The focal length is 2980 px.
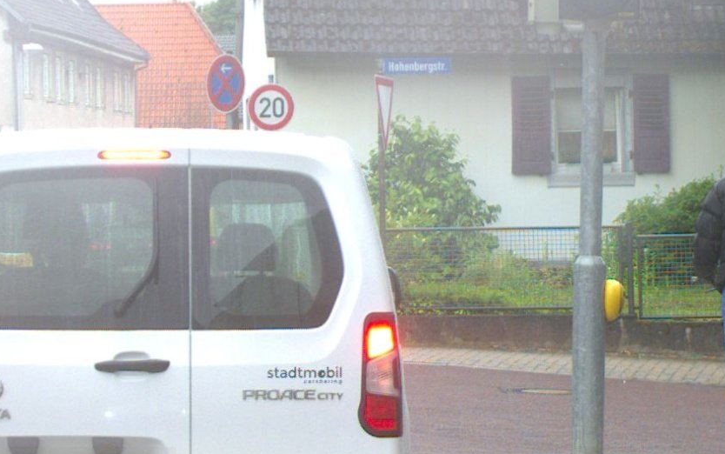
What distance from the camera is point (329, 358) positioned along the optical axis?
9743mm

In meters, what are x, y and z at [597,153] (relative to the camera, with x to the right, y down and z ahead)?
(3.07, -0.95, 38.93)

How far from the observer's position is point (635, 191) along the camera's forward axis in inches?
1518

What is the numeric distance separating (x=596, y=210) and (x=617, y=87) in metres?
1.62

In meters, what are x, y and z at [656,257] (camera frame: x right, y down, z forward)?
(3.52, 0.37, 35.77)

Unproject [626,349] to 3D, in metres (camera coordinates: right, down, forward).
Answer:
(2.52, 1.16, 28.52)

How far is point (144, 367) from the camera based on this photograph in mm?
9651

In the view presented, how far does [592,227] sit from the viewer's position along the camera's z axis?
38597 millimetres

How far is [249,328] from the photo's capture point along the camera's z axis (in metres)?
9.76

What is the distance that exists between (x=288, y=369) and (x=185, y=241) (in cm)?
54

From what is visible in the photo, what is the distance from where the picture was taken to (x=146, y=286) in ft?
31.8

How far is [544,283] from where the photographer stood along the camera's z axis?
32523 millimetres

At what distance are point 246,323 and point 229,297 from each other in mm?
100

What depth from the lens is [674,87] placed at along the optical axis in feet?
126

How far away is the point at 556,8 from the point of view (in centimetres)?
1447
